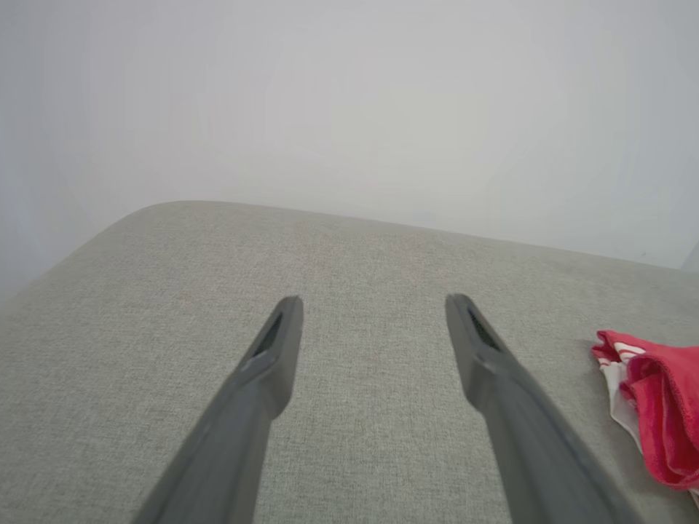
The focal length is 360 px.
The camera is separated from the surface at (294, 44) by 21.8 in.
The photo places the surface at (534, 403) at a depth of 2.5 in.
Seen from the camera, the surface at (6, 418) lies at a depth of 8.6 in.
